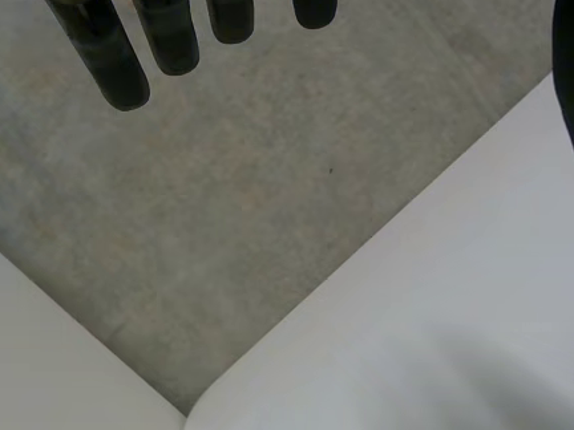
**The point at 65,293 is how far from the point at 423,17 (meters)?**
About 0.56 m.

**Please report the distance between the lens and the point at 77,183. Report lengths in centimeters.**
Looks like 65 cm.

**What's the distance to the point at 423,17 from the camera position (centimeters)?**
About 64 cm from the camera.

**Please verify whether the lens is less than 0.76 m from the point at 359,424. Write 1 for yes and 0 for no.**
1

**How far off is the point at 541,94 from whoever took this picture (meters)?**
Close to 0.62 m.

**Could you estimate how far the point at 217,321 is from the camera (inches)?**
Its depth is about 27 in.

